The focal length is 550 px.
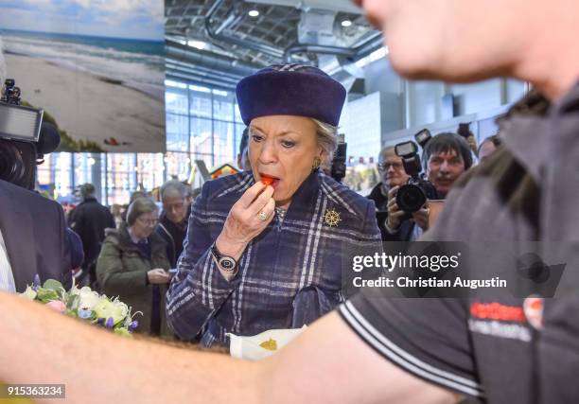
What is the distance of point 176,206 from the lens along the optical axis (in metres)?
3.99

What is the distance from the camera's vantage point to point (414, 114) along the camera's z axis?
41.5ft

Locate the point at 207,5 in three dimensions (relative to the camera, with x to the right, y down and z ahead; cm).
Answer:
(-181, -435, 1214)

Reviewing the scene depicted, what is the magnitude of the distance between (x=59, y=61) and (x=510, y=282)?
3234 millimetres

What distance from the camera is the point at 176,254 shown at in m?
3.95

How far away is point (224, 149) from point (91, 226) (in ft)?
45.2

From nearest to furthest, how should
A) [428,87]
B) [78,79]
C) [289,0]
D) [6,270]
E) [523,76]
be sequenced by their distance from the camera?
1. [523,76]
2. [6,270]
3. [78,79]
4. [289,0]
5. [428,87]

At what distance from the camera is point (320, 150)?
1.58 meters

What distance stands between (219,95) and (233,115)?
94 centimetres

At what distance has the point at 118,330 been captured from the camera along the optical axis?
118 cm

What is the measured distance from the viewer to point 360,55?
40.1ft

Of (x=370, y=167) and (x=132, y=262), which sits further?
(x=370, y=167)

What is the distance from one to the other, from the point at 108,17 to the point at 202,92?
47.6ft

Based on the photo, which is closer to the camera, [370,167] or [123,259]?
[123,259]

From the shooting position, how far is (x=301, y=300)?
4.54 feet

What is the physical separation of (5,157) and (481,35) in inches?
59.5

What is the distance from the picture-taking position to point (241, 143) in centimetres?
243

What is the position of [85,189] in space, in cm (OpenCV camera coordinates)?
(-189, -11, 511)

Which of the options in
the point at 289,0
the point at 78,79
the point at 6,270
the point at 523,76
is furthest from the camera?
the point at 289,0

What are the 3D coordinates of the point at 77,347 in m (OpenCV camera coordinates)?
(-0.26, 0.18, 0.68)

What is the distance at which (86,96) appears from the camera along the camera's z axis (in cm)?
324

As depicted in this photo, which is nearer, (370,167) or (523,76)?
(523,76)

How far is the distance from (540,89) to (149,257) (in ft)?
11.3
